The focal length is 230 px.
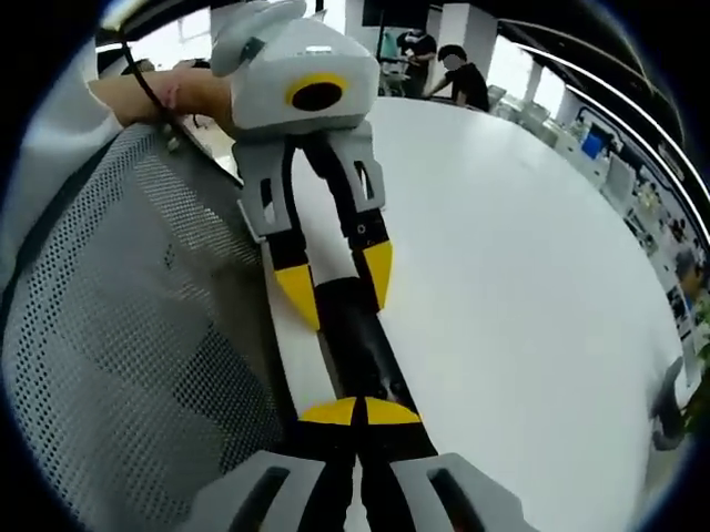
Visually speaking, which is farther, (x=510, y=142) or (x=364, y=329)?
(x=510, y=142)

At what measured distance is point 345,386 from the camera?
0.430 ft

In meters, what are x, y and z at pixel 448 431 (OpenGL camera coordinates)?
(0.063, -0.100, -0.125)

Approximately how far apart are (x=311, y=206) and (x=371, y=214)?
114mm

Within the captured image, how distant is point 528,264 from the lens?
213 millimetres

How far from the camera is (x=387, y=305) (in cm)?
17.8

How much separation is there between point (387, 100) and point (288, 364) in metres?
0.794

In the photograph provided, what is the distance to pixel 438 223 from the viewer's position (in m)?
0.235

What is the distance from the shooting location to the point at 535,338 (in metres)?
0.164

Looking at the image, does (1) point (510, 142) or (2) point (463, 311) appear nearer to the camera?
(2) point (463, 311)

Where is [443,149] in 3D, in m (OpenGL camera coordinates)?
(0.162, 0.249, -0.360)

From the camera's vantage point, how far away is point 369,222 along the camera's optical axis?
0.147 metres

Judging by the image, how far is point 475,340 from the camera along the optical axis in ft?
0.536

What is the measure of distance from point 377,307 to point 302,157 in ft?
0.862

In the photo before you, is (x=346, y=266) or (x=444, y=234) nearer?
(x=346, y=266)

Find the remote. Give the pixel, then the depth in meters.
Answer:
(359, 333), 0.148 meters

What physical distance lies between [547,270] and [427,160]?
0.795 ft

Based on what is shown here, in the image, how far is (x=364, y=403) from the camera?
10.5 centimetres
